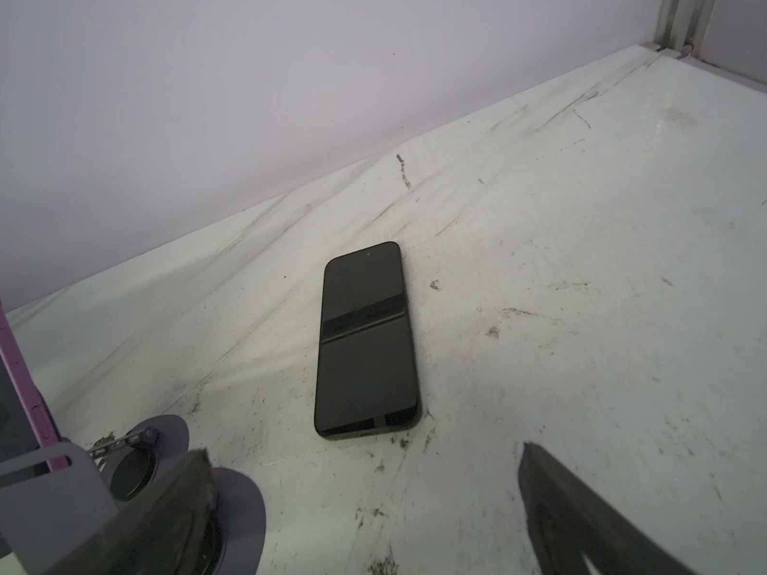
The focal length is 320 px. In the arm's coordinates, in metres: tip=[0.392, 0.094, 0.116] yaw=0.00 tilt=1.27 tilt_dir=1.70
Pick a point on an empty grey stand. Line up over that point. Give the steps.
Empty grey stand: pixel (50, 492)
Going straight down, the gripper lands at: (434, 526)
Offset right in the image ≈ -0.134 m
Offset up in the image ≈ 0.005 m
Image right, in the arm's axes = (cos(yaw), sin(yaw)) = (cos(0.00), sin(0.00)) = (1.000, 0.000)
Image up, in the arm's axes = (-sin(yaw), cos(yaw)) = (0.000, 1.000)
Move = offset right × image right + offset up × image up = -0.134 × (1.000, 0.000) + 0.005 × (0.000, 1.000) = (-0.134, 0.005) m
Target = tip + move = (0.392, 0.094) + (-0.134, 0.005) = (0.258, 0.099) m
Length of the move = √((-0.134)² + 0.005²) = 0.134 m
Lined up already (within 0.02 m)? 0.134 ≥ 0.02, so no
